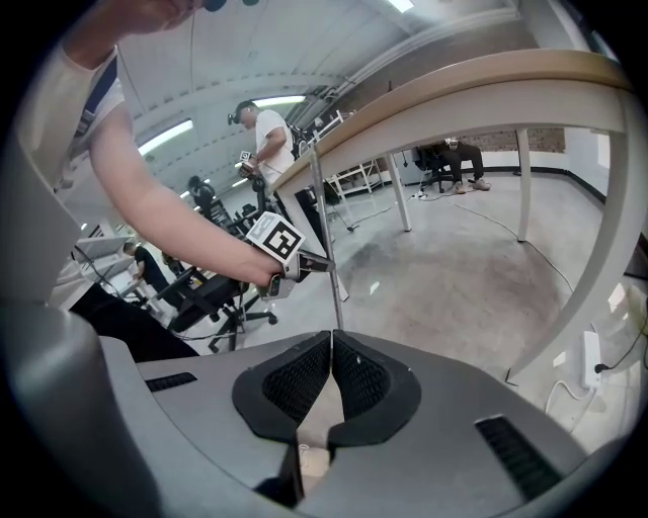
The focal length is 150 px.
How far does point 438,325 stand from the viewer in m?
0.540

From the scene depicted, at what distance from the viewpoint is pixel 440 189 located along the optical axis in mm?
1641

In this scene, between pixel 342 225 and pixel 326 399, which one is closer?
pixel 326 399

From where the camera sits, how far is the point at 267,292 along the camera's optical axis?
11.10 inches

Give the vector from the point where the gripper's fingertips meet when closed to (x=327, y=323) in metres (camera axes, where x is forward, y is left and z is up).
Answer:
(0.708, -0.002, -0.308)

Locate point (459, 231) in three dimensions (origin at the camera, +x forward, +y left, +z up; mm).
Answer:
(941, -979, 203)

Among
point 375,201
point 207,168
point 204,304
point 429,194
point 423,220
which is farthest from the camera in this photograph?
point 207,168

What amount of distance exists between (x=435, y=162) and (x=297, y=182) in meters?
2.104

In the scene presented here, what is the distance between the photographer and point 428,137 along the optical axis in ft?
0.511

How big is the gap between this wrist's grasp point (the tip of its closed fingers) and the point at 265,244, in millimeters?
177

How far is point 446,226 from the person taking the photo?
1063mm

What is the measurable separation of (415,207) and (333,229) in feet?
3.567

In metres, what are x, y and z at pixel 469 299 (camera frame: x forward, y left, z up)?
(0.546, -0.645, -0.192)

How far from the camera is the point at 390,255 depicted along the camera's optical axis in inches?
42.71

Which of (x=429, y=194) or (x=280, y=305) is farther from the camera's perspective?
(x=429, y=194)

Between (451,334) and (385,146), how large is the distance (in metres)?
0.688

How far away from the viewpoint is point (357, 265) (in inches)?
45.46

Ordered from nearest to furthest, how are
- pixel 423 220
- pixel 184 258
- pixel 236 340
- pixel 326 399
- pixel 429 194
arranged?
pixel 184 258 → pixel 326 399 → pixel 236 340 → pixel 423 220 → pixel 429 194

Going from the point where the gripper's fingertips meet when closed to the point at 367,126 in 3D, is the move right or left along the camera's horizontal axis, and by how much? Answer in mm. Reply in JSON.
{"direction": "right", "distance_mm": 67}

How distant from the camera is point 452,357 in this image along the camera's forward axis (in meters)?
0.413

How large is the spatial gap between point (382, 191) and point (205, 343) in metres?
3.563

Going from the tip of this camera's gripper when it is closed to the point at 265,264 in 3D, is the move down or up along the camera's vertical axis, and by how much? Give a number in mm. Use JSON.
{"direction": "up", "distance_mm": 42}

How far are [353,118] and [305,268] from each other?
10.85 inches

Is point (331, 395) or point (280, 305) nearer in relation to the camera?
point (331, 395)

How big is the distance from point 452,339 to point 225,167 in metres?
6.313

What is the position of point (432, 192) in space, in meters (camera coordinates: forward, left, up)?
(1.761, -1.415, 0.890)

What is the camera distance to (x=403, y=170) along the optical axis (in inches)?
95.04
